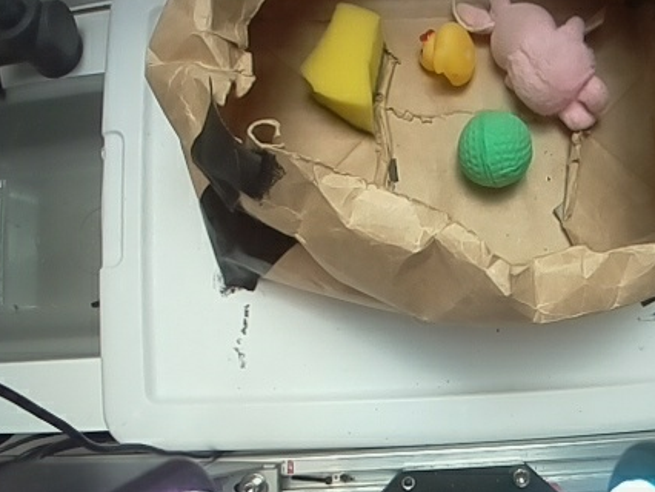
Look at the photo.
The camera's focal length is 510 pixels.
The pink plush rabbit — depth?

25.8 centimeters.

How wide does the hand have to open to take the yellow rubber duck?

3.0 centimeters.

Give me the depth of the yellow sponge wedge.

26.6 centimeters.

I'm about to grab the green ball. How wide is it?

3.9 centimeters.

